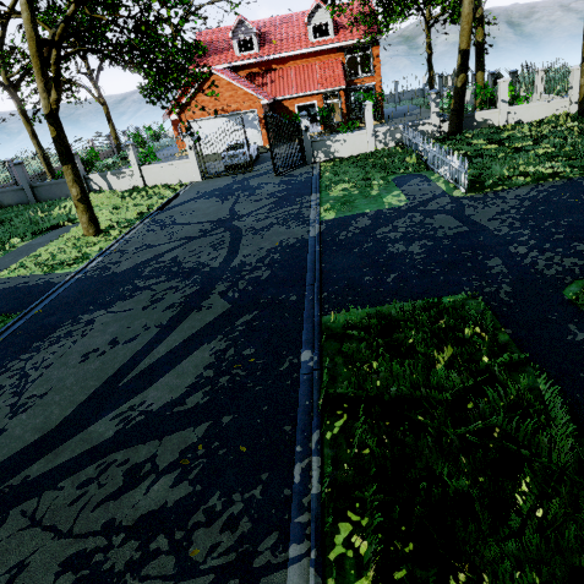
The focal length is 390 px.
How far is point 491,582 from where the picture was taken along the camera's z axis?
3.34m

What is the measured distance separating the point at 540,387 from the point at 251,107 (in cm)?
2616

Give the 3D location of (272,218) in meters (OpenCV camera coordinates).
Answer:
(-0.66, -2.53, 12.96)

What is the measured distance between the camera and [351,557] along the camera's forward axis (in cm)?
378

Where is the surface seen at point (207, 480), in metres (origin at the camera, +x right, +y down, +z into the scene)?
(-0.96, 2.11, 4.73)

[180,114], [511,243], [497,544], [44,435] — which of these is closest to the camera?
[497,544]

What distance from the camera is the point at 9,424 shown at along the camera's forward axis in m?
6.18

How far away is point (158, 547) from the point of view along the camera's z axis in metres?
4.18

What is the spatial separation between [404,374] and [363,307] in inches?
77.7

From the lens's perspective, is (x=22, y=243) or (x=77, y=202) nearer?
(x=77, y=202)

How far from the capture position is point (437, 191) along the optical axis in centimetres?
1215

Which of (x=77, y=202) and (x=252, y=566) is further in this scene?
(x=77, y=202)

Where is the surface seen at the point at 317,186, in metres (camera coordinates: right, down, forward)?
(1.05, -4.37, 15.59)

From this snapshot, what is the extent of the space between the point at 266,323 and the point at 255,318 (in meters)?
0.32

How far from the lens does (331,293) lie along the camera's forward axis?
794cm

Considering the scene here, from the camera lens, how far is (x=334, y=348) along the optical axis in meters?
6.41

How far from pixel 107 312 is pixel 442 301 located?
7.05 m

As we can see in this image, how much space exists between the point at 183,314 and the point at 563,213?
29.2 feet

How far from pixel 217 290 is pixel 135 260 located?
13.4 ft

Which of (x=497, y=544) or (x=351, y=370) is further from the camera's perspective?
(x=351, y=370)

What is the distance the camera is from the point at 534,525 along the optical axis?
357 cm

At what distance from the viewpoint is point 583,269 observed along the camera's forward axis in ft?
22.4

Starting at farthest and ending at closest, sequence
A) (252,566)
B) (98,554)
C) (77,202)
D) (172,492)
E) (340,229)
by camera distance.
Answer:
(77,202) → (340,229) → (172,492) → (98,554) → (252,566)
